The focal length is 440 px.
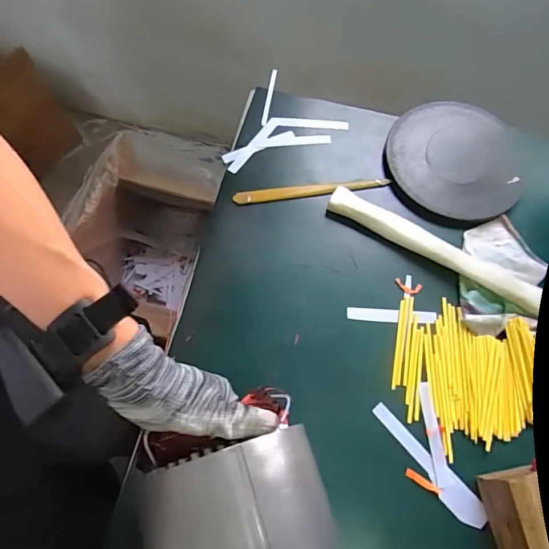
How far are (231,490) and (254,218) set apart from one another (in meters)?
0.350

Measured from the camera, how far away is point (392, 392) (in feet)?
1.637

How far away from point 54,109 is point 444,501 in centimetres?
138.7

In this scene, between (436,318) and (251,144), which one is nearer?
(436,318)

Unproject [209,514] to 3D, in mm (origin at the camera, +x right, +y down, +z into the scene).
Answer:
(-47, 173, 315)

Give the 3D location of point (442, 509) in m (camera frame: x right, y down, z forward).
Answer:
(0.175, 0.245, 0.454)

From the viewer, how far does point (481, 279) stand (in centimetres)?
54.0

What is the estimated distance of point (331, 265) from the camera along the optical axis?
56.1 cm

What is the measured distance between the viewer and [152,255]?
111.4 centimetres

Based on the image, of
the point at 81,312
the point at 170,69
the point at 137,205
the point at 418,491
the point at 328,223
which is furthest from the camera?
the point at 170,69

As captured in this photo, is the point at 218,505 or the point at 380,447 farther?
the point at 380,447

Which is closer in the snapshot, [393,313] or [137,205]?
[393,313]

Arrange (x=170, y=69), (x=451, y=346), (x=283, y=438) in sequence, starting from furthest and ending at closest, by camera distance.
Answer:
1. (x=170, y=69)
2. (x=451, y=346)
3. (x=283, y=438)

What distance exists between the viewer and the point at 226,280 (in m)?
0.552

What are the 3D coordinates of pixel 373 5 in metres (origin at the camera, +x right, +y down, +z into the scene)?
(0.246, -0.667, 1.083)

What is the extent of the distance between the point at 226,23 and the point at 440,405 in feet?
3.304

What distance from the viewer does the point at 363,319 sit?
0.535 meters

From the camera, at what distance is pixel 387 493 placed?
18.04 inches

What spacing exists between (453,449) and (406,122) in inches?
17.41

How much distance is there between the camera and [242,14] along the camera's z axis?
1.041 meters

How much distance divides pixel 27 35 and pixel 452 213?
120.6cm

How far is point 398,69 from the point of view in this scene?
1.230m

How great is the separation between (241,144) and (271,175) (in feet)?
0.212
